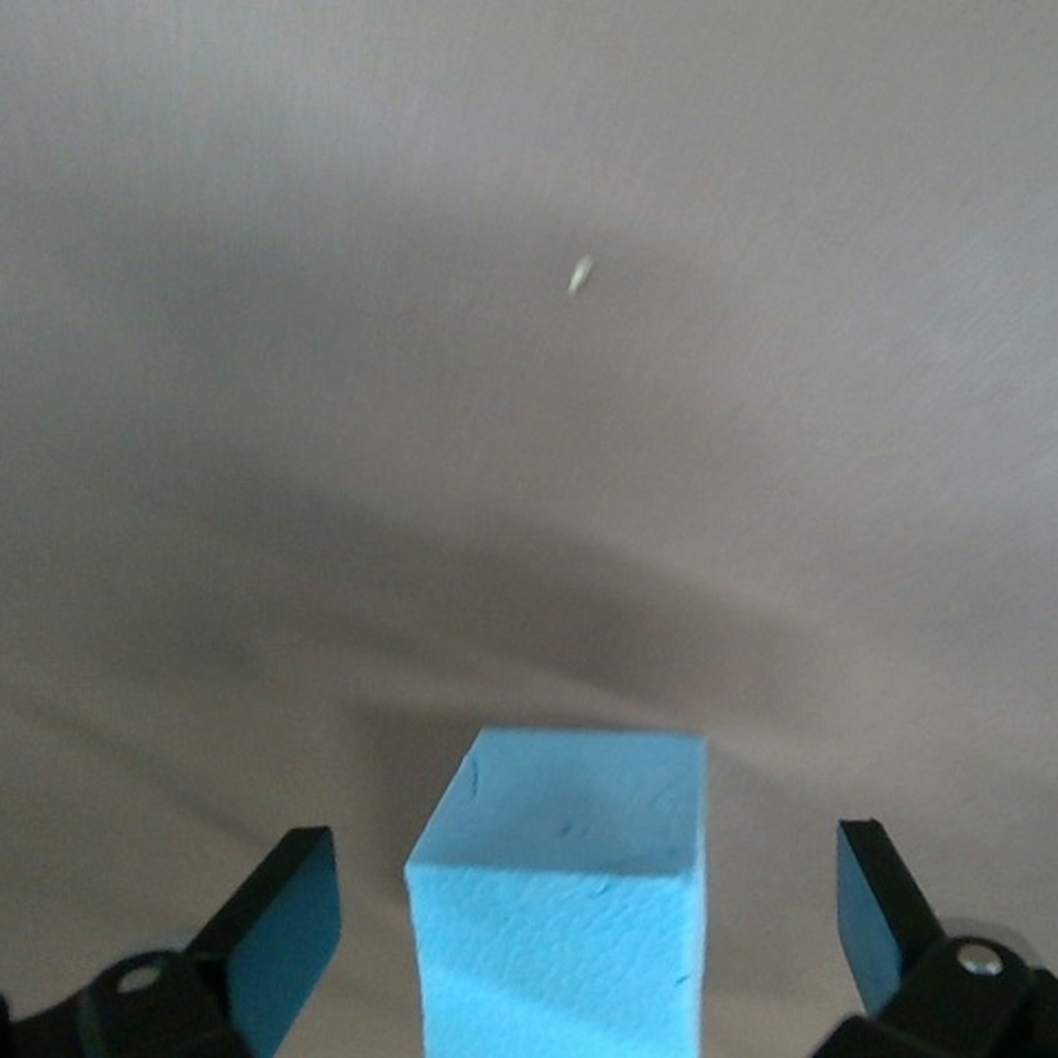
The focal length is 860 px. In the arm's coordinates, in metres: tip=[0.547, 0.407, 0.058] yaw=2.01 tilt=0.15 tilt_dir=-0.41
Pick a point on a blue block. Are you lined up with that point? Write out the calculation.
Blue block: at (563, 895)
Where the gripper would land: (625, 717)
Error right in the image ≈ -0.005 m
Error up in the image ≈ -0.011 m
Image right, in the arm's axes = (cos(yaw), sin(yaw)) = (cos(2.01), sin(2.01)) = (-0.425, 0.905)
Image up, in the arm's axes = (-sin(yaw), cos(yaw)) = (-0.905, -0.425)
Move = error right * image right + error up * image up = -0.005 * (-0.425, 0.905) + (-0.011) * (-0.905, -0.425) = (0.012, 0.000) m
Target = tip + move = (0.547, 0.407) + (0.012, 0.000) = (0.559, 0.407) m
Length of the move = sqrt(0.012^2 + 0.000^2) = 0.012 m
Lined up (within 0.02 m)? 0.012 < 0.02, so yes
